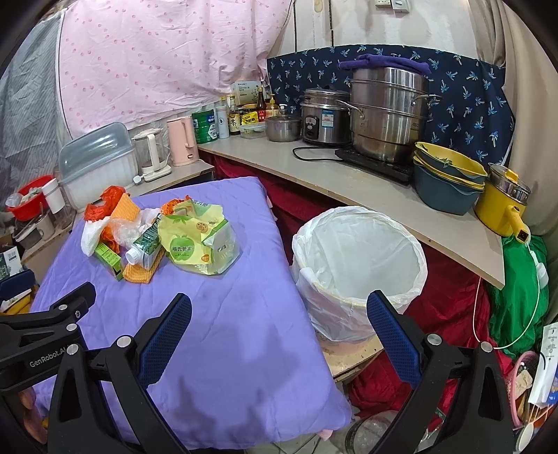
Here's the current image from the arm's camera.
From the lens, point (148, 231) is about 0.36 m away.
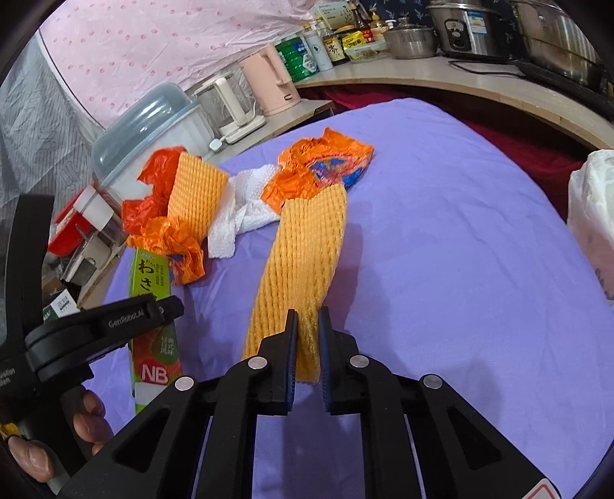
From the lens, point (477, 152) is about 0.21 m away.
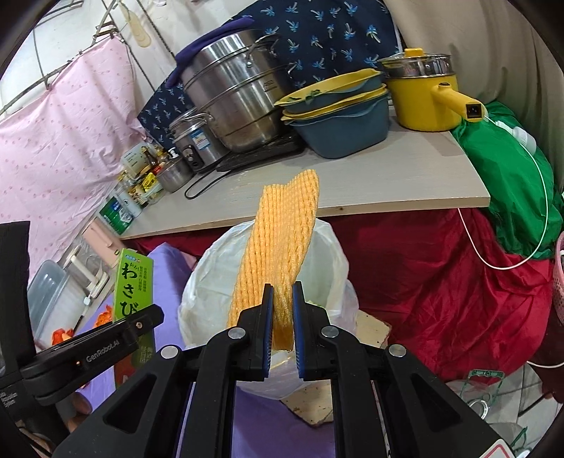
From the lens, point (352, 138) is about 0.36 m away.
